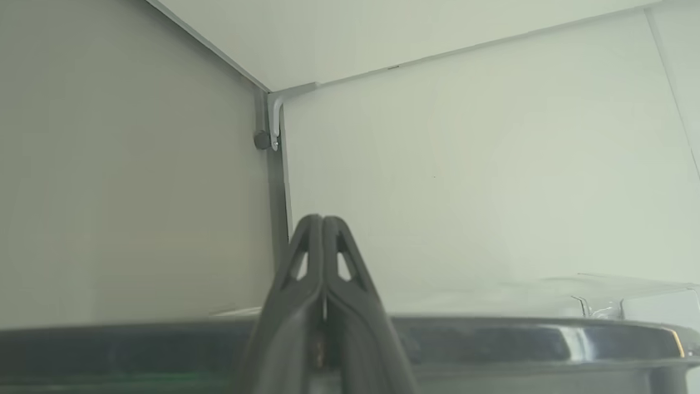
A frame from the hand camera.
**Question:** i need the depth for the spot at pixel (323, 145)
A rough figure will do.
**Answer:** About 45 inches from the camera.

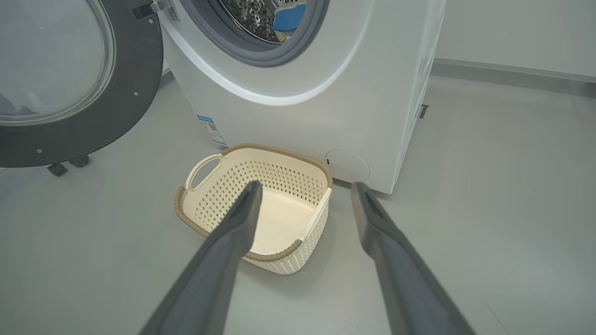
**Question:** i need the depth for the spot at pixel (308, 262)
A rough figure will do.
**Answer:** About 19 inches from the camera.

